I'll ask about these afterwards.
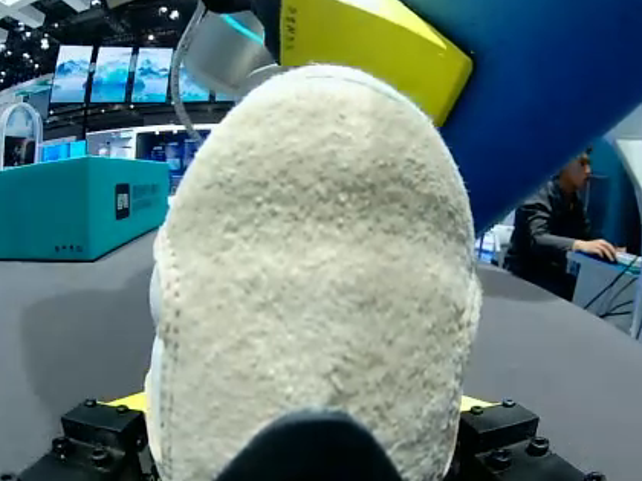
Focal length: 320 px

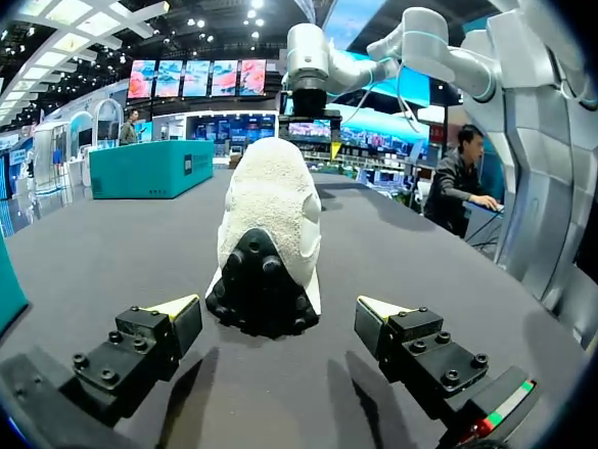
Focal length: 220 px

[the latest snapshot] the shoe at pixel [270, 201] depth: 11.5 cm
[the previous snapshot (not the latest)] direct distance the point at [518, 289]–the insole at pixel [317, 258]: 40.7 cm
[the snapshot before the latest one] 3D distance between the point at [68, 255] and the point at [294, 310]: 44.6 cm
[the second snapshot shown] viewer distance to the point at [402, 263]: 25.3 cm
